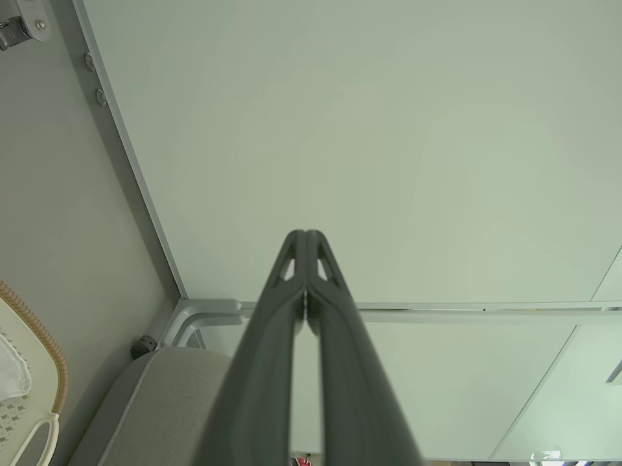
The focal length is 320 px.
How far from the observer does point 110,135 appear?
706 mm

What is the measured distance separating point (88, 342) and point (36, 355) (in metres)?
0.282

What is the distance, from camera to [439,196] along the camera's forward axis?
694 millimetres

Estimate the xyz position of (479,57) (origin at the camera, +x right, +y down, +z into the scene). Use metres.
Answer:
(0.287, -0.298, 0.529)

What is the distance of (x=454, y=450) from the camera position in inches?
54.54

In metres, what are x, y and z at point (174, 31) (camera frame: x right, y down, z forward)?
(-0.244, -0.363, 0.534)

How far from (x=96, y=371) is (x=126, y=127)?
0.533m

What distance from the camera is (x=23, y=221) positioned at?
19.41 inches

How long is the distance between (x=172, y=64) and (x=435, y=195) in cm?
59.5

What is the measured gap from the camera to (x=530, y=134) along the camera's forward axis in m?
0.598

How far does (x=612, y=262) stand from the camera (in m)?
0.768

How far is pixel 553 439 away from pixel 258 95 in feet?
5.527

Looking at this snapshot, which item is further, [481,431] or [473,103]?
[481,431]

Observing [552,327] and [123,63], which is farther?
[552,327]

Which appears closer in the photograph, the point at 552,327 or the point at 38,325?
the point at 38,325

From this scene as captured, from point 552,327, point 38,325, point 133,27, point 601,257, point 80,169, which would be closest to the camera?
point 38,325

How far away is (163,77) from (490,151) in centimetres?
65.3

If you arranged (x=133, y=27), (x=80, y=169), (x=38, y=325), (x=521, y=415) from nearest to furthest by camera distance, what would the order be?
(x=38, y=325) → (x=133, y=27) → (x=80, y=169) → (x=521, y=415)

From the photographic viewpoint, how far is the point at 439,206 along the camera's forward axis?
0.711 metres

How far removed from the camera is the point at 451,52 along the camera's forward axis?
52.7 centimetres

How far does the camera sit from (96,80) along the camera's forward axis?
2.148ft

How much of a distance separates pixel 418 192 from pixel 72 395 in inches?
32.39

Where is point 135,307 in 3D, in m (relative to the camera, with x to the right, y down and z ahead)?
(-0.459, 0.195, 0.805)
